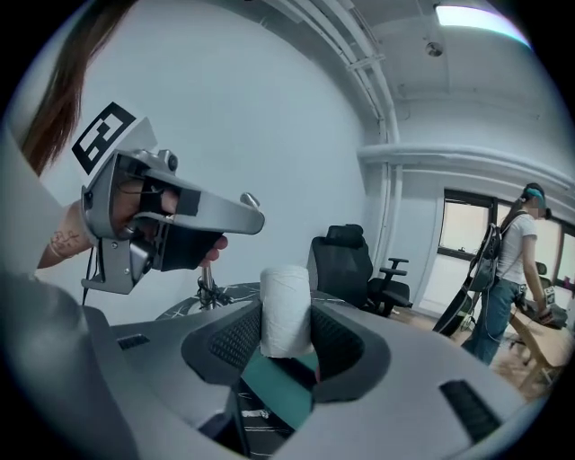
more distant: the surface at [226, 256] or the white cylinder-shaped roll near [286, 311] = the surface at [226, 256]
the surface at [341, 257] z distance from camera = 44 in
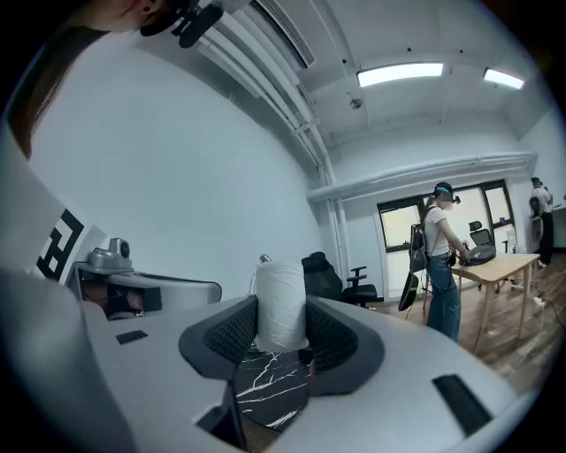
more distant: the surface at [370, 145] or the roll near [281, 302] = the surface at [370, 145]
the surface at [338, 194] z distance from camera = 85 in
